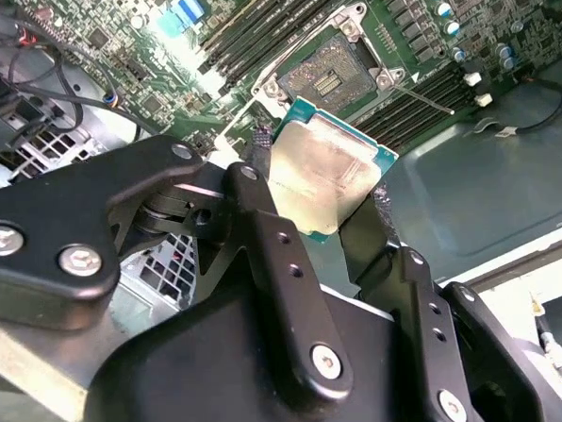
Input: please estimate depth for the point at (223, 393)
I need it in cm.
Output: 6 centimeters from the camera.
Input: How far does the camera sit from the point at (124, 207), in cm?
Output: It's roughly 8 centimeters from the lens.
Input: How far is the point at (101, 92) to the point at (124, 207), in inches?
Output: Best guess: 10 inches.
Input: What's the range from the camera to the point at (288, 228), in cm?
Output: It's 9 centimeters away.
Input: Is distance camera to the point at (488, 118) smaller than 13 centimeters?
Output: no
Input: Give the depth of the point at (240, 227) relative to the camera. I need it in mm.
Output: Close to 92 millimeters.
